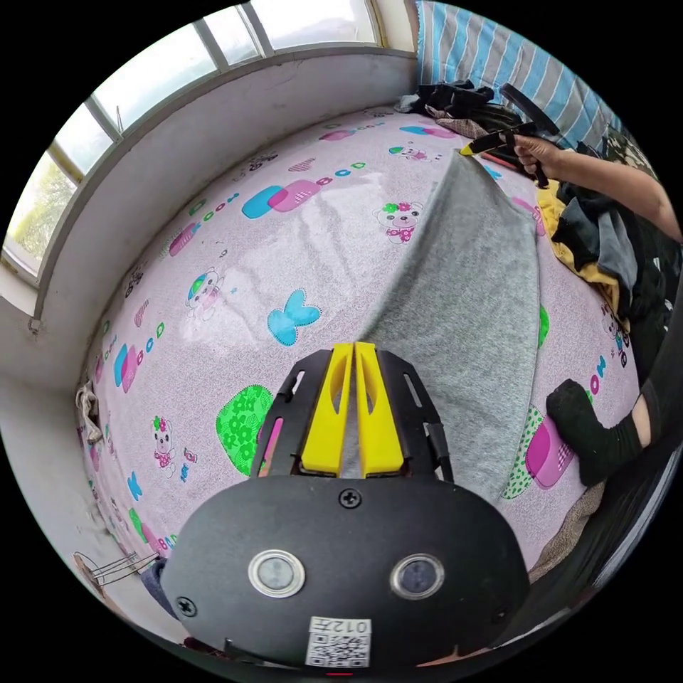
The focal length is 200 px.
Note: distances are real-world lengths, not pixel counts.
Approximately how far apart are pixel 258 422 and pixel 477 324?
32.1 centimetres

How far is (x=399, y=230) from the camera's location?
29.8cm

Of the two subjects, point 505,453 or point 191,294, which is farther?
point 191,294

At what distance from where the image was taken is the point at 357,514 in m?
0.043

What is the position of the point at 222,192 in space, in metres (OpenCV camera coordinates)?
(-0.397, -0.508, 0.469)

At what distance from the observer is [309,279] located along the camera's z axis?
0.985 ft

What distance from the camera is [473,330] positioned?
221 mm

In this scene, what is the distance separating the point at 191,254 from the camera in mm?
398

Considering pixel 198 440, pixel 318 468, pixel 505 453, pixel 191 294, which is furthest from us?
pixel 191 294

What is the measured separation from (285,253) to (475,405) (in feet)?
1.214

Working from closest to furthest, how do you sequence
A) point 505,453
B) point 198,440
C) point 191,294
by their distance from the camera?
point 505,453 < point 198,440 < point 191,294

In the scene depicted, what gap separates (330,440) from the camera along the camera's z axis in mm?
70

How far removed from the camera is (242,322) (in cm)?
30.2

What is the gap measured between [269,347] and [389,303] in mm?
178

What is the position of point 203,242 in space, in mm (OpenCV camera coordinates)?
(-360, -269, 400)

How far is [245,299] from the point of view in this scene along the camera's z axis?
0.315 m

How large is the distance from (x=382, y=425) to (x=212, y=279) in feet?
1.409

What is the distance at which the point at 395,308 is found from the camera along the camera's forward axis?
243mm

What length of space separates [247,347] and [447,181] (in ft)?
1.735

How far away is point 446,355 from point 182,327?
46.9 centimetres

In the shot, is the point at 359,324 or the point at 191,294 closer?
the point at 359,324

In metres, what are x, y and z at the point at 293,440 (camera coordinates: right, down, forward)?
(-0.018, 0.035, 0.068)

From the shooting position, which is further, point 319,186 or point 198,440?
point 319,186
